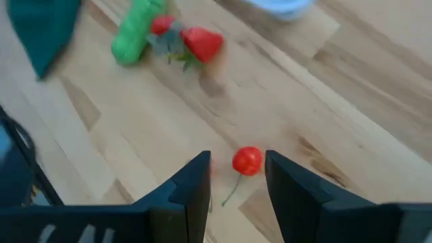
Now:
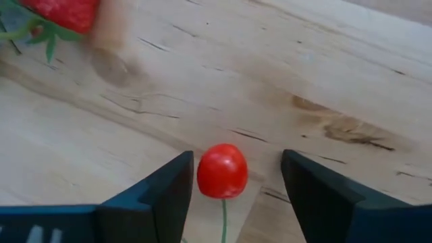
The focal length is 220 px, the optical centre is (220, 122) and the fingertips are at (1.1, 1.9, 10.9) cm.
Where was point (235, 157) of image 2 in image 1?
[257, 155]
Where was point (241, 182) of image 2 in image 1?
[257, 169]
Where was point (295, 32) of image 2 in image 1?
[313, 104]
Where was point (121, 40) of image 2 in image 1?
[219, 73]
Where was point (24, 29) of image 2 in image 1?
[177, 52]
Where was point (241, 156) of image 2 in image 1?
[260, 155]
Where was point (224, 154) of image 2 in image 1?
[252, 152]
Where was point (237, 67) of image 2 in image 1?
[278, 111]
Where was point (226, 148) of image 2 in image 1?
[253, 149]
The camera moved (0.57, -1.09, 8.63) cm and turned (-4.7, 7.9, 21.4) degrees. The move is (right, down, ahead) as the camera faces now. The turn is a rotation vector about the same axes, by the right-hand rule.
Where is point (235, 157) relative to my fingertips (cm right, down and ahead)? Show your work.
Match in image 1: (257, 155)
Lens distortion: small
Corrected for the turn = (257, 155) rotated by (4.7, -7.9, -21.4) degrees = (233, 127)
Parallax in y = 127 - 157 = -30 px
Pixels from centre = 127 - 122 = 5 px
Depth = (focal length * move down - pixels from centre * move ahead) / parallax = (220 * (-1.09) - 5 * 8.63) / (-30) = (-239.8 - 43.15) / (-30) = -282.95 / (-30) = 9.4 cm
Right of the camera = (x - centre x) * depth / focal length = (235 - 220) * 9.4 / 220 = 0.6 cm
Down from the camera = (y - centre y) * depth / focal length = (157 - 122) * 9.4 / 220 = 1.5 cm
Offset = (right, down, depth) - fingertips = (0.6, 1.5, 9.4) - (1.1, 1.9, 10.9) = (-0.5, -0.4, -1.5) cm
Between the fingers? yes
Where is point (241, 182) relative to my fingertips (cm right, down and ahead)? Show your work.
Match in image 1: (257, 169)
Lens distortion: small
Corrected for the turn = (257, 169) rotated by (4.7, -7.9, -21.4) degrees = (238, 139)
Parallax in y = 139 - 182 = -43 px
Pixels from centre = 139 - 122 = 17 px
Depth = (focal length * move down - pixels from centre * move ahead) / parallax = (220 * (-1.09) - 17 * 8.63) / (-43) = (-239.8 - 146.71) / (-43) = -386.51 / (-43) = 9.0 cm
Right of the camera = (x - centre x) * depth / focal length = (241 - 220) * 9.0 / 220 = 0.9 cm
Down from the camera = (y - centre y) * depth / focal length = (182 - 122) * 9.0 / 220 = 2.5 cm
Offset = (right, down, depth) - fingertips = (0.9, 2.5, 9.0) - (1.1, 1.9, 10.9) = (-0.2, 0.6, -1.9) cm
Between the fingers? yes
